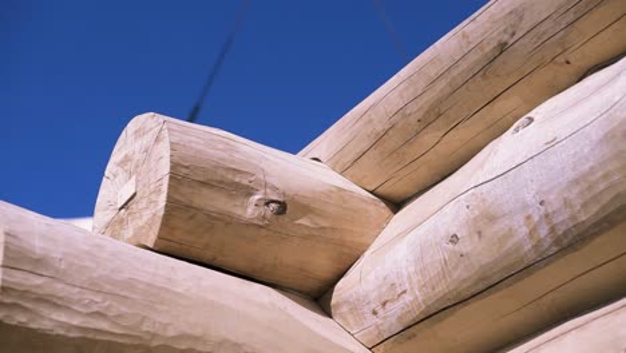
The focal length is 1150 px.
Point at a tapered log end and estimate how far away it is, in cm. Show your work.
Position in the image: (135, 182)
Edges: (122, 240), (150, 112)
Size in pixels = sqrt((150 - 122)^2 + (240 - 112)^2) = 131 px
True size ≈ 33.7 cm
Depth = focal length * true size / size in pixels = 1150 * 33.7 / 131 = 295.8 cm
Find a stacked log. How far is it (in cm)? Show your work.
Position in the image: (236, 205)
Edges: (107, 170), (372, 240)
Size in pixels = sqrt((372 - 107)^2 + (240 - 170)^2) = 274 px
True size ≈ 70.6 cm
Depth = focal length * true size / size in pixels = 1150 * 70.6 / 274 = 296.3 cm
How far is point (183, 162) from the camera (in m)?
2.869
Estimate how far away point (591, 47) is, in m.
2.777
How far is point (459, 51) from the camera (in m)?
3.002
